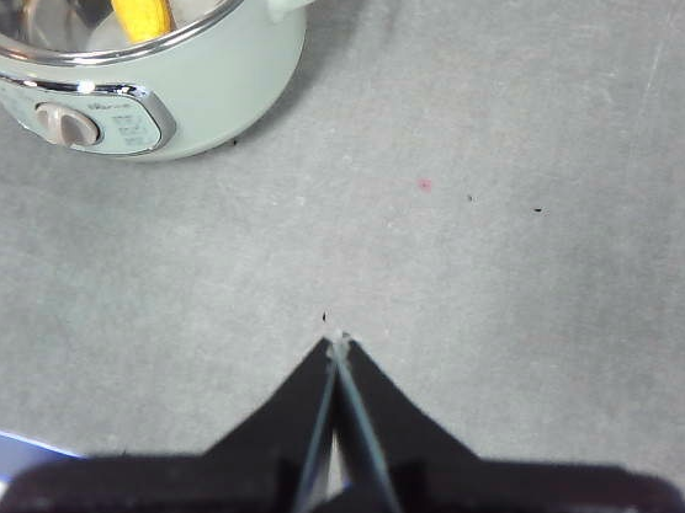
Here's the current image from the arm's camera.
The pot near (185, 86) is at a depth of 0.352m.
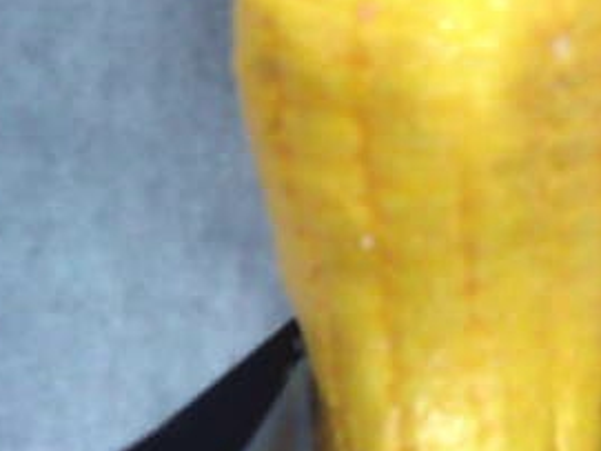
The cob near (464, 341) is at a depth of 0.110m.
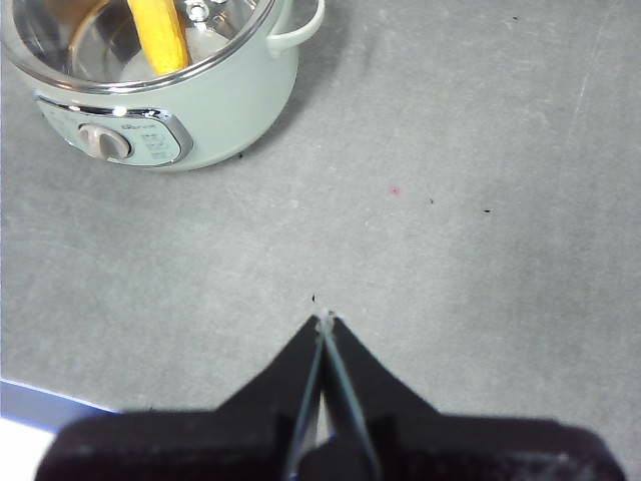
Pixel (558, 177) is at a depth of 0.446m.
